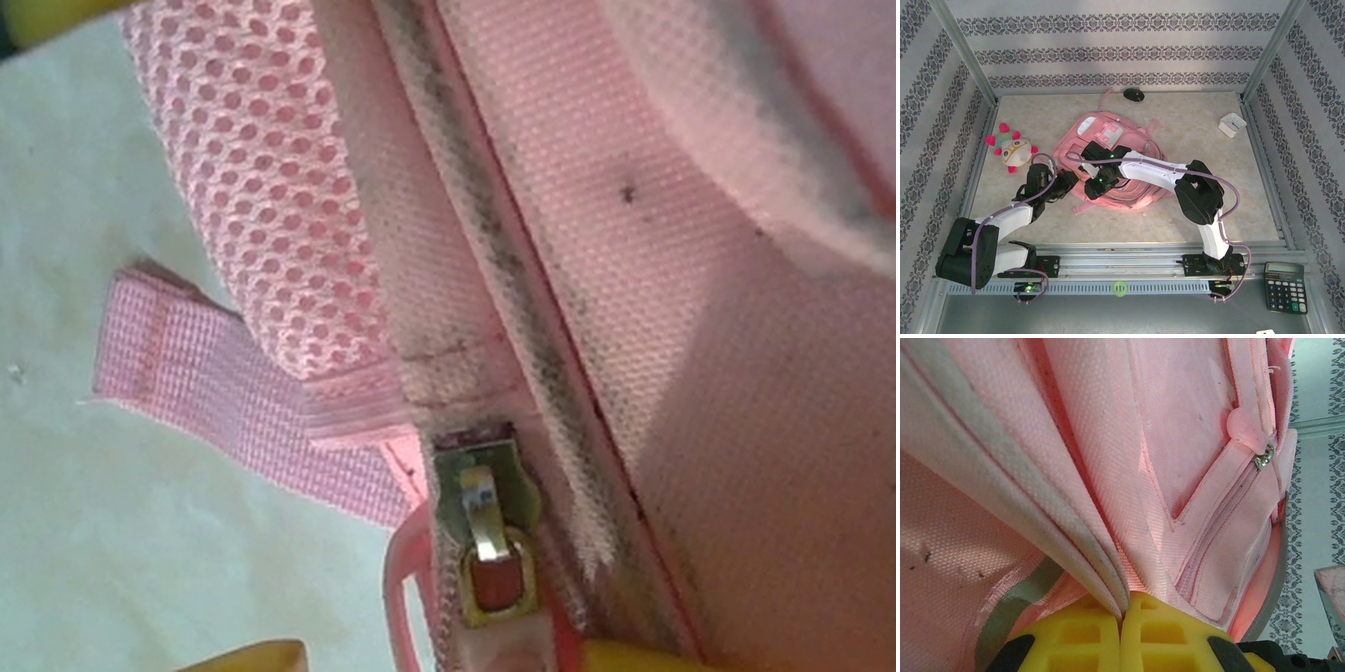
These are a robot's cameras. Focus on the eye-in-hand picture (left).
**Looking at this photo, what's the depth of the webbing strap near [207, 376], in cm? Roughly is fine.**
17 centimetres

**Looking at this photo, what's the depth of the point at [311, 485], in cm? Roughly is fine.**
16 centimetres

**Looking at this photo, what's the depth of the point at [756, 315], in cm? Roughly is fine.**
7 centimetres

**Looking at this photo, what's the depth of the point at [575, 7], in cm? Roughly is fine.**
7 centimetres

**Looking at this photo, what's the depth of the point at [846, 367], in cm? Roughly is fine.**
7 centimetres

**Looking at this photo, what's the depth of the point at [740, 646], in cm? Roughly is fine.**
8 centimetres

